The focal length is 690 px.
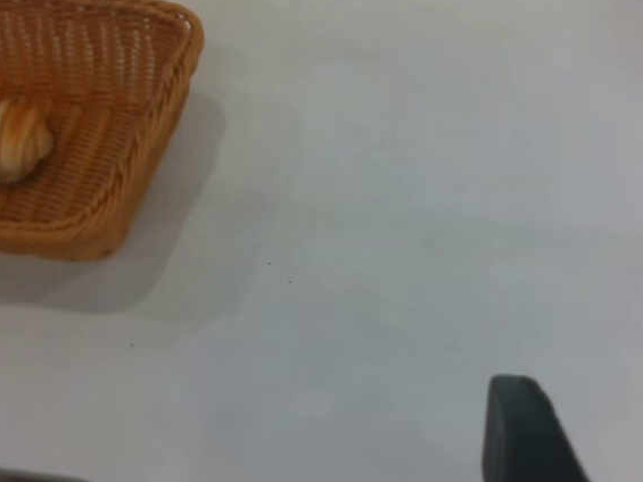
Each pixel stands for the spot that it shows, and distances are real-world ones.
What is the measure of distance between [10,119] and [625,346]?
1.392 ft

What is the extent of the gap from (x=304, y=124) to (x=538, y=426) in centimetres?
45.4

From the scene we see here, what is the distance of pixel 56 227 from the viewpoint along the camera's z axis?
37.8cm

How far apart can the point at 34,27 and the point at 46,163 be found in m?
0.10

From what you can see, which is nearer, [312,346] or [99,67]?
[312,346]

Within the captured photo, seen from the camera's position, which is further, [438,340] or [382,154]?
[382,154]

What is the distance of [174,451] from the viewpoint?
406mm

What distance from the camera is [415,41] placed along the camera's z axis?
23.08 inches

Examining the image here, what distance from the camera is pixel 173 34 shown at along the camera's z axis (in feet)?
1.57

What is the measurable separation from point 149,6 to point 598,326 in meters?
0.37

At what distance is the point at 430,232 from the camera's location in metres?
0.49

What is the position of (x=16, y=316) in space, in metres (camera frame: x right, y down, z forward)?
(-0.197, 0.049, 0.452)

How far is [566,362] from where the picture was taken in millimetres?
437

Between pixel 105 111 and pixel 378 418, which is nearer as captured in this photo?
pixel 378 418

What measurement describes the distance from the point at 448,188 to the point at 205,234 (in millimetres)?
179

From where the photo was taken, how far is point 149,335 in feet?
1.46

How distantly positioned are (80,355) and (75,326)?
2.1 cm

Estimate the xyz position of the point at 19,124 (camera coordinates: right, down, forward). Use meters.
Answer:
(-0.199, -0.077, 0.464)

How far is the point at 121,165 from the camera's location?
405mm

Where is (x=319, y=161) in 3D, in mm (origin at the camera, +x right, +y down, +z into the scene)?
(-2, -59, 520)

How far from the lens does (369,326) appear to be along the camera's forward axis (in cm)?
44.9
